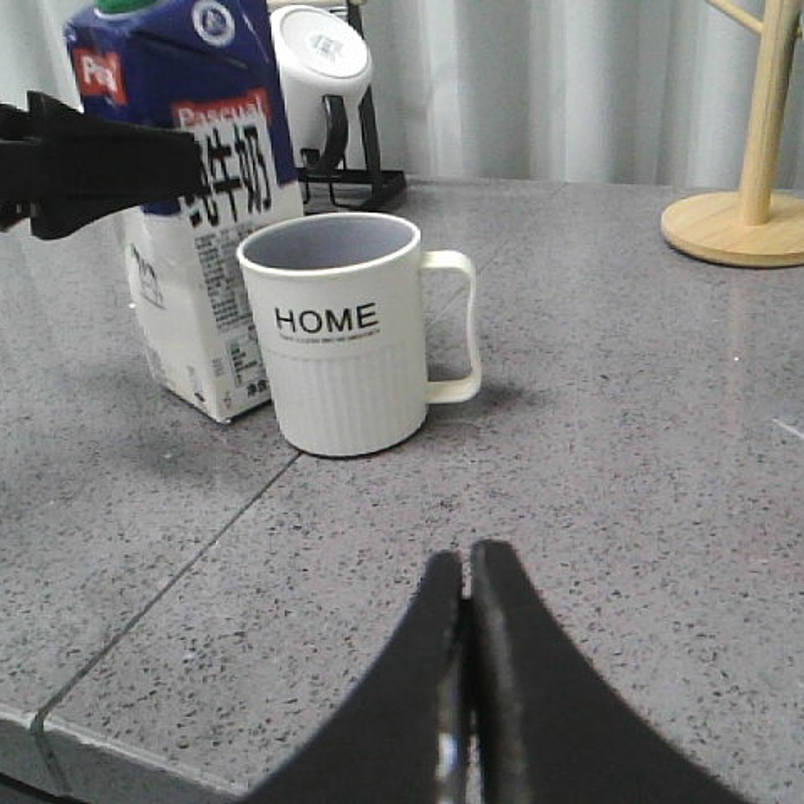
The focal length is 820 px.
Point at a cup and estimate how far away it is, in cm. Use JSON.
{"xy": [345, 335], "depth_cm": 35.9}
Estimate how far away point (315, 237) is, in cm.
39.9
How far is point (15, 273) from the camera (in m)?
0.649
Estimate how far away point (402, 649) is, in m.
0.086
